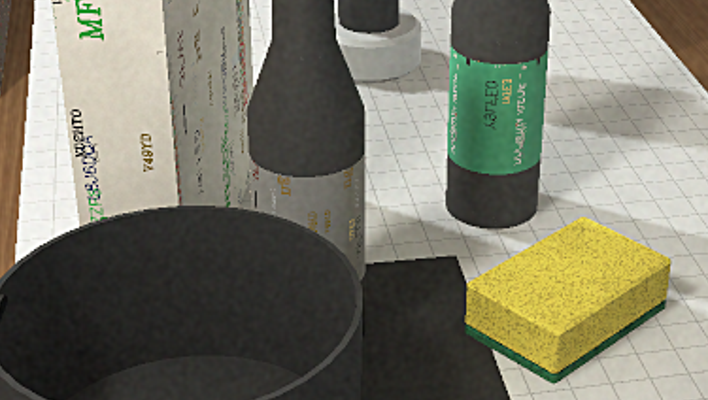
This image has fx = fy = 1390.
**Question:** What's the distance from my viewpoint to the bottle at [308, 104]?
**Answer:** 68.8 centimeters.

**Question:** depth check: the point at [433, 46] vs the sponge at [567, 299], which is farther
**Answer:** The point at [433, 46].

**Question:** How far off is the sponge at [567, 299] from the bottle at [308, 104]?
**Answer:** 18.0 centimeters.

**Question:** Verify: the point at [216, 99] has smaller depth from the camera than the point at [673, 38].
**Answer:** Yes.

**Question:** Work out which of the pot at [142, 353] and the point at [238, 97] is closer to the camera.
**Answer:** The pot at [142, 353].

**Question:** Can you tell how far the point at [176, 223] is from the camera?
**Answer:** 72.0 centimeters.

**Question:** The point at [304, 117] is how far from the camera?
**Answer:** 68.9 centimeters.

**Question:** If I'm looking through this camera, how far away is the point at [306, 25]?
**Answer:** 67.6 centimeters.

